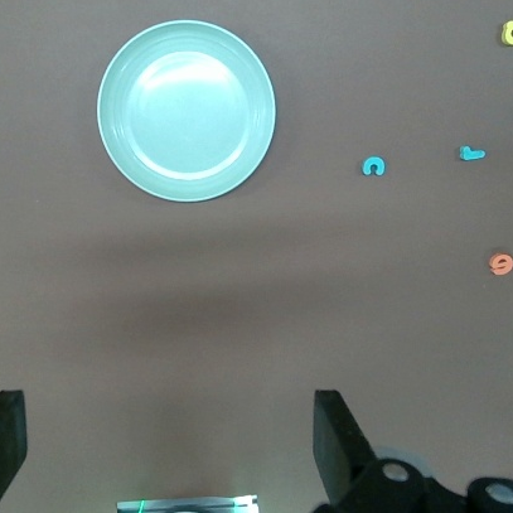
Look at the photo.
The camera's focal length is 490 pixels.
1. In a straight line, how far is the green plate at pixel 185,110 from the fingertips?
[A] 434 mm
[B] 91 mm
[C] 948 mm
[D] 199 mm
A
